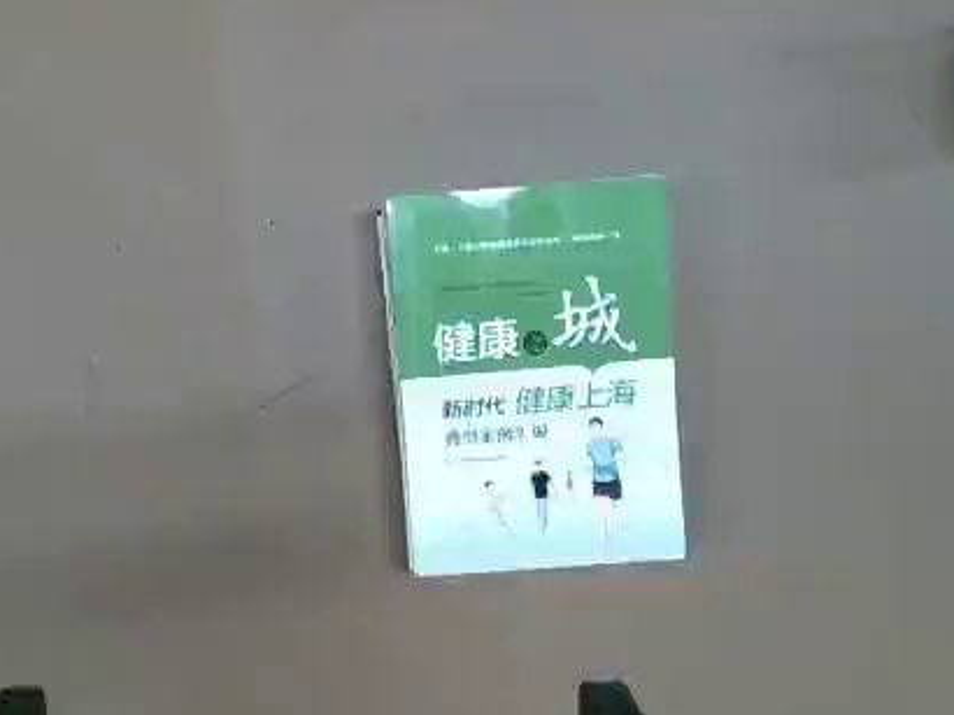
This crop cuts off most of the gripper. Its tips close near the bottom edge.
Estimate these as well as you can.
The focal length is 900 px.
Which horizontal and vertical shift centers the end effector on the book at [531, 292] (inches)?
Answer:
right: 4.2 inches and up: 2.2 inches
How far ahead along the tool axis is the book at [531, 292] from the TCP (inches)?
Answer:
16.2 inches
